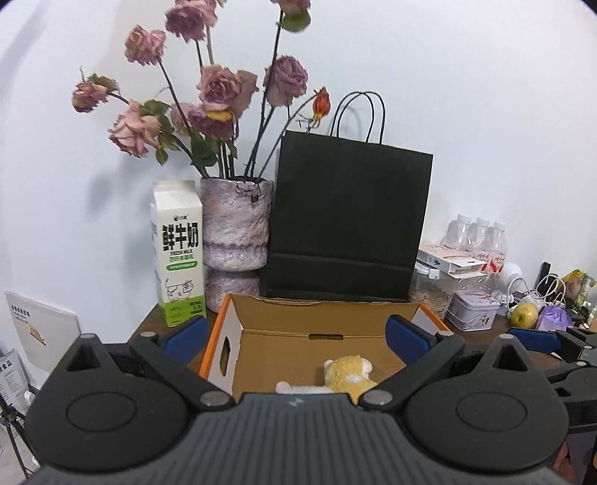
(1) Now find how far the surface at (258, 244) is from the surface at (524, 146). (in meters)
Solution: approx. 0.713 m
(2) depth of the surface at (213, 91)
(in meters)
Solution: approx. 0.286 m
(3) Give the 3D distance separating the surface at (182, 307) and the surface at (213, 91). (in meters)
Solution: approx. 0.330 m
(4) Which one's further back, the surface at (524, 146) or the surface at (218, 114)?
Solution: the surface at (524, 146)
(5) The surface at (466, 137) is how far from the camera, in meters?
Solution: approx. 0.512 m
